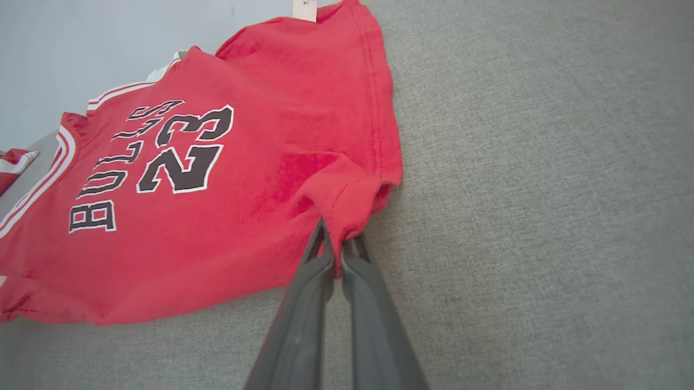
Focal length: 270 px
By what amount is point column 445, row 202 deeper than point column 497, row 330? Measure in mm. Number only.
29
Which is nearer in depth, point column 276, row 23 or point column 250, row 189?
point column 250, row 189
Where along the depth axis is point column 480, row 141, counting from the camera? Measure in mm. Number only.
154
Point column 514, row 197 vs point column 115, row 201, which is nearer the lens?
point column 514, row 197
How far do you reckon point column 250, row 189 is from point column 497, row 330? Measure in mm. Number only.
162
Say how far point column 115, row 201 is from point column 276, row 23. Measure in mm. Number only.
236
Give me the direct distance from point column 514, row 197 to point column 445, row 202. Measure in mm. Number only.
33
